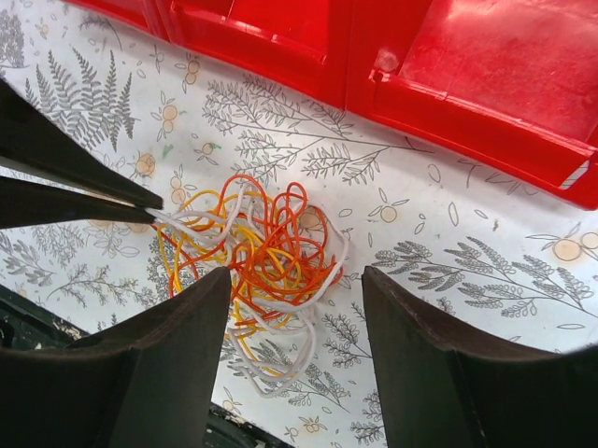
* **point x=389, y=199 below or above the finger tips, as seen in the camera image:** above
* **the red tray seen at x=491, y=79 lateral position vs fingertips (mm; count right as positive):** 99
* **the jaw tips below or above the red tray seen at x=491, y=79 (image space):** below
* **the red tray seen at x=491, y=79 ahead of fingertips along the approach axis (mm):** 97
